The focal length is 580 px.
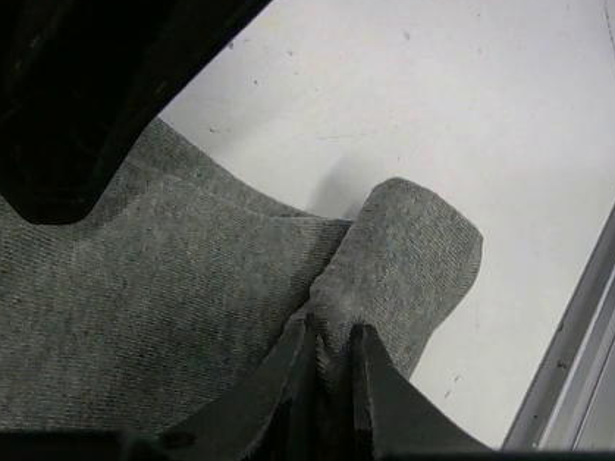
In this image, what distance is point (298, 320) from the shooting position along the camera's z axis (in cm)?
15.9

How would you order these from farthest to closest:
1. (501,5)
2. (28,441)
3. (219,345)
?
(501,5) > (219,345) > (28,441)

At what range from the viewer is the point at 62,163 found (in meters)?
0.109

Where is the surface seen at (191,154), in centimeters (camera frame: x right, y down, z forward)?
(-3.2, -2.1, 16.5)

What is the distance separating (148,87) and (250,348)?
0.264ft

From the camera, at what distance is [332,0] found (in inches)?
8.58

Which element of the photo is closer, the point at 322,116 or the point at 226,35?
the point at 226,35

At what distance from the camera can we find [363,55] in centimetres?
22.0

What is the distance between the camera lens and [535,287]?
0.791 ft

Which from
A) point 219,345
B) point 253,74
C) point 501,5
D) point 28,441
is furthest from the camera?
point 501,5

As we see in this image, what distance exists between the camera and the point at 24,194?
109 mm

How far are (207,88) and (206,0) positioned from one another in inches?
3.37

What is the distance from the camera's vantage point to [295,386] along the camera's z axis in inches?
3.91

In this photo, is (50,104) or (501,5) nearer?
(50,104)

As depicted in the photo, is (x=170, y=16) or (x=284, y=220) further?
(x=284, y=220)

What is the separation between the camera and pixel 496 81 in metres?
0.262

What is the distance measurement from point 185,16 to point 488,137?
0.590 feet

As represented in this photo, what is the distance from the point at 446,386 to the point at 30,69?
6.43 inches

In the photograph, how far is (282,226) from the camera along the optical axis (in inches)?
6.78

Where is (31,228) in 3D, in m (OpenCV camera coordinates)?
(-0.063, 0.000, 0.138)

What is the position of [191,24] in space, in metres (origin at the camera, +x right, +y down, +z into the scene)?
(-0.019, -0.034, 0.098)

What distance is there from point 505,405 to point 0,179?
187mm

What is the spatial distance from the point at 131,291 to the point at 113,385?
2.3 cm
